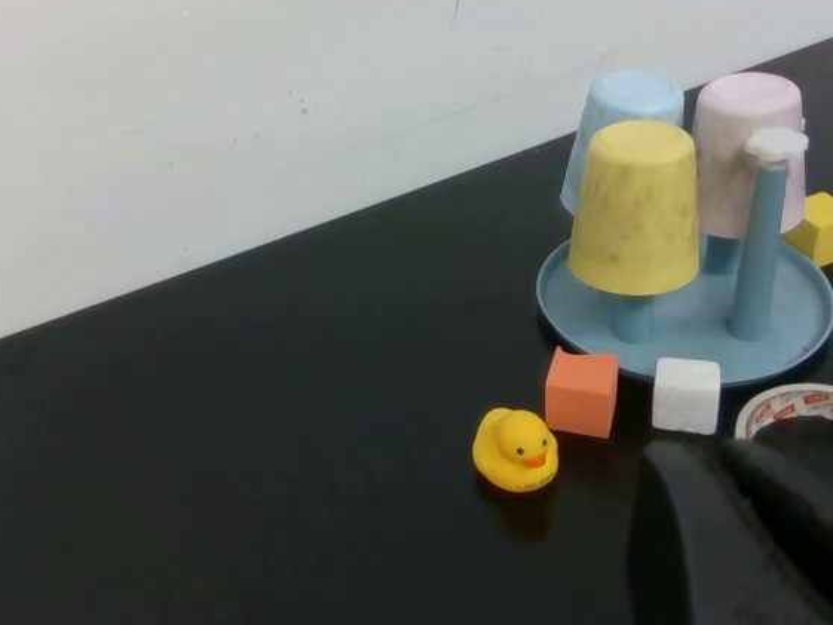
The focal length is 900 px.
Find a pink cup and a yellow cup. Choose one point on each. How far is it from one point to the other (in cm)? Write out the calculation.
Pink cup: at (738, 104), depth ≈ 58.2 cm
Yellow cup: at (633, 247), depth ≈ 56.2 cm
Gap across the image ≈ 11.7 cm
Depth gap = 58.2 - 56.2 = 2.0 cm
Straight-line distance = sqrt(gap across the image^2 + depth gap^2) = sqrt(11.7^2 + 2.0^2) = 11.9 cm
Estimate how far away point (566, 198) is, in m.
0.655
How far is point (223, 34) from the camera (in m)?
0.664
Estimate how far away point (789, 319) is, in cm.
64.2
